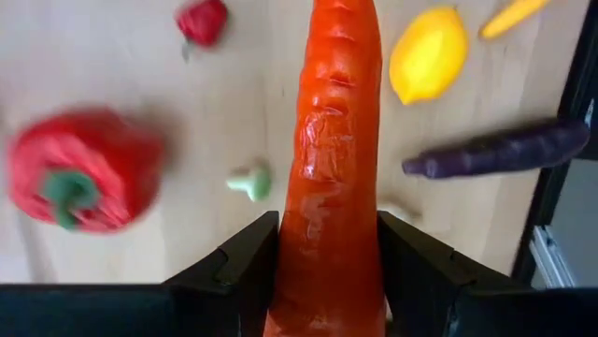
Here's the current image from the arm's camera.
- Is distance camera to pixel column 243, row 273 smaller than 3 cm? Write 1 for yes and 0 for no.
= 0
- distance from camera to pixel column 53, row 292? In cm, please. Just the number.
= 3.5
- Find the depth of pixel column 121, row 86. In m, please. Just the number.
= 0.221
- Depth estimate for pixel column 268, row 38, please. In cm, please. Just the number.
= 22.7
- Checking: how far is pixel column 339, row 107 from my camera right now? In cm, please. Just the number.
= 9.2
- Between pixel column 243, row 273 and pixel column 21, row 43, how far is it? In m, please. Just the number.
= 0.252
